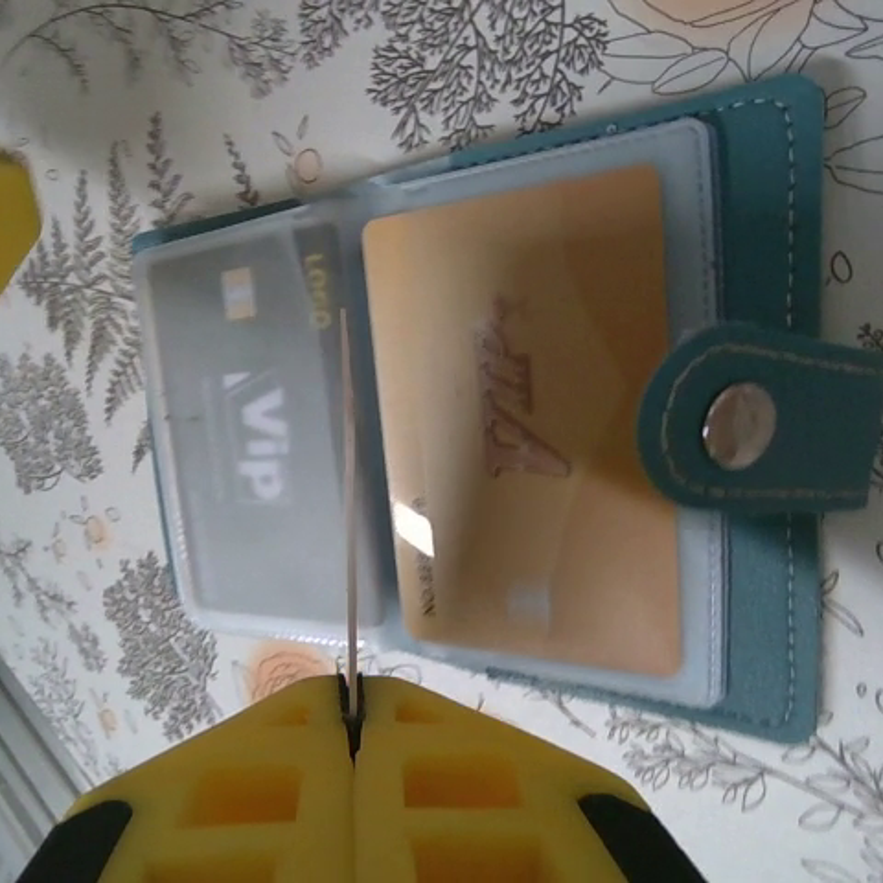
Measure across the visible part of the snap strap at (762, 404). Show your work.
Actual span ≈ 2.1 cm
Edges: (749, 512), (771, 331)
Apparent span = √((771 - 749)² + (512 - 331)²) = 182 px
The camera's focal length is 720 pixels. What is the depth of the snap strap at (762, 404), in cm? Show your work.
Depth = focal length · actual span / apparent span = 720 · 2.1 / 182 = 8.3 cm
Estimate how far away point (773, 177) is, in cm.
10.4
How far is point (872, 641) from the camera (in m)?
0.111
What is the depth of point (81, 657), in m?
0.263
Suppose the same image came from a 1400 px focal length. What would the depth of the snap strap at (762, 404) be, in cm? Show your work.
Depth = focal length · actual span / apparent span = 1400 · 2.1 / 182 = 16.2 cm
